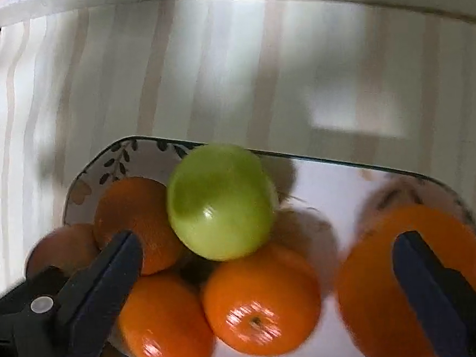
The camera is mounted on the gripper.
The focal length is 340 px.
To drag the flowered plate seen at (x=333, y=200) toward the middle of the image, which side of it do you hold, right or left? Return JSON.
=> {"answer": "left"}
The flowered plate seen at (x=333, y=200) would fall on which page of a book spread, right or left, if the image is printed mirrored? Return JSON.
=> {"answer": "left"}
